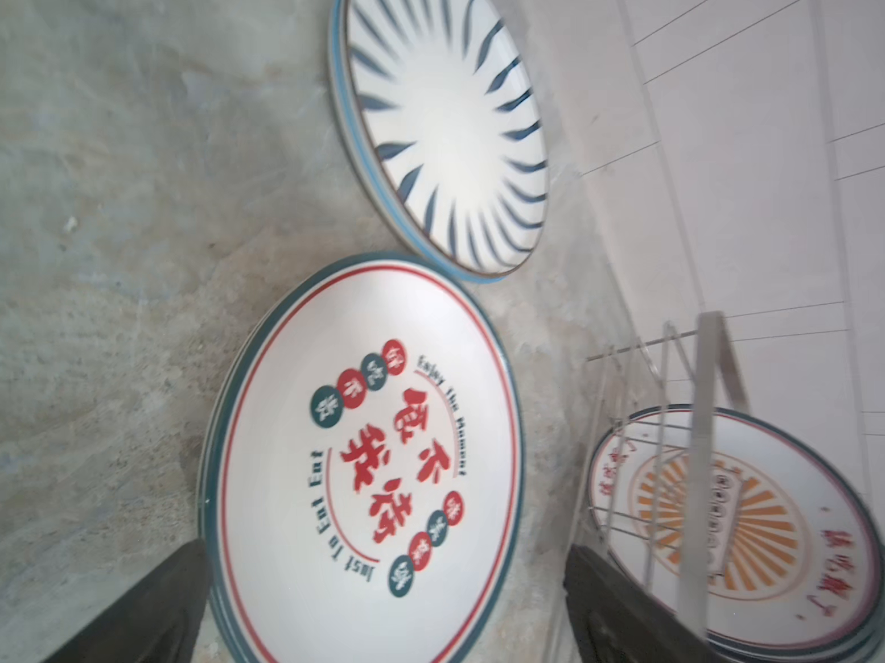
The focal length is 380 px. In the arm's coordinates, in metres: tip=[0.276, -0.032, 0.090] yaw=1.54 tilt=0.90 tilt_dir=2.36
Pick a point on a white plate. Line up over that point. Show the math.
White plate: at (347, 576)
Spot straight below the gripper: (267, 510)
Offset right in the picture ~ 0.043 m
Offset up in the picture ~ -0.036 m
Picture right, in the arm's axes = (cos(yaw), sin(yaw)) = (cos(1.54), sin(1.54)) = (0.031, 1.000)
Picture up, in the arm's axes = (-sin(yaw), cos(yaw)) = (-1.000, 0.031)
Move = offset right * picture right + offset up * picture up = 0.043 * (0.031, 1.000) + (-0.036) * (-1.000, 0.031) = (0.037, 0.042) m
Goal = tip + move = (0.276, -0.032) + (0.037, 0.042) = (0.313, 0.010) m
Distance to move = sqrt(0.037**2 + 0.042**2) = 0.056 m
Already lined up (within 0.02 m)? 0.056 >= 0.02, so no
